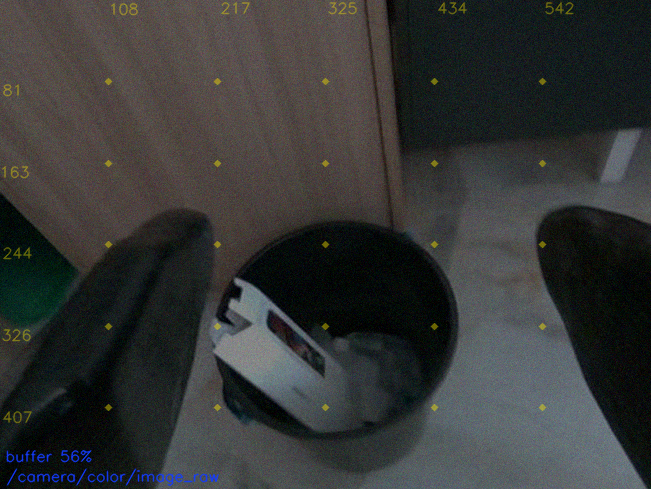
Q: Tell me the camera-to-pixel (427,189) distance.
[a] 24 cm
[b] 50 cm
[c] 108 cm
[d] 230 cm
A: c
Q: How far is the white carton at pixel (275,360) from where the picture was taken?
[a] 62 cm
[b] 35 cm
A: a
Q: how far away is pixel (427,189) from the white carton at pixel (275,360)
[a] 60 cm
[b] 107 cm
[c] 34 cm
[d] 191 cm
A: a
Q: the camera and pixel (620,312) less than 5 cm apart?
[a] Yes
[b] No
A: b
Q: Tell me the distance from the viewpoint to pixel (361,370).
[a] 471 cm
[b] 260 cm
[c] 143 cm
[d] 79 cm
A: d
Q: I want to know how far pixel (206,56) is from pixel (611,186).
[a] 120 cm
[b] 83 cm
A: b
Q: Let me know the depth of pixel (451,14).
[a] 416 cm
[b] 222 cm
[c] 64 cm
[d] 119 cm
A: c
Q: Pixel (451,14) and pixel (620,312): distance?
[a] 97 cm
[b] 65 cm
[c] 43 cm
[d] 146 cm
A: b
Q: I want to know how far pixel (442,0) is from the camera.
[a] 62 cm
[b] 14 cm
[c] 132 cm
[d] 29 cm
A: a
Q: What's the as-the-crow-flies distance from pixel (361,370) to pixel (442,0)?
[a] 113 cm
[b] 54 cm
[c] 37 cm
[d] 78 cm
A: b
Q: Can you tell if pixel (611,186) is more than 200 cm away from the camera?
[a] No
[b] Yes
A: a
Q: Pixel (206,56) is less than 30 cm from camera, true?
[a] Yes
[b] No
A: b
